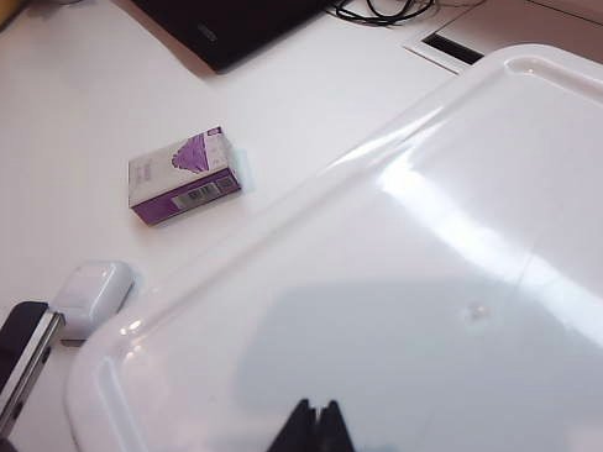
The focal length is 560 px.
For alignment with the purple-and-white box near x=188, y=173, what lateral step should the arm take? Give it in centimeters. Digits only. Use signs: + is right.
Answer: -12.9
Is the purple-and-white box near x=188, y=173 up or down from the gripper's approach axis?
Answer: down
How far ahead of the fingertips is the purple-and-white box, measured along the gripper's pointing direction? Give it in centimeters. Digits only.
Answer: 29.1
